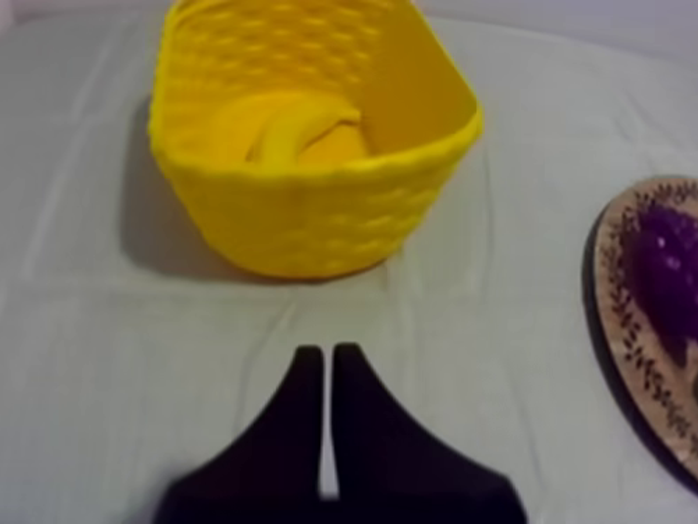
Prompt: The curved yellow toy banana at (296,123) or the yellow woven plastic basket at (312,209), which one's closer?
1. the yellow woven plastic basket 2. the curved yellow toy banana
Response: 1

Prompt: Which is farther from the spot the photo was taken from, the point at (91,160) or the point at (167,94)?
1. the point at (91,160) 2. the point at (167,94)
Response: 1

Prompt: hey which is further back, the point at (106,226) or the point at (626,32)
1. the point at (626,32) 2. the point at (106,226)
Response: 1

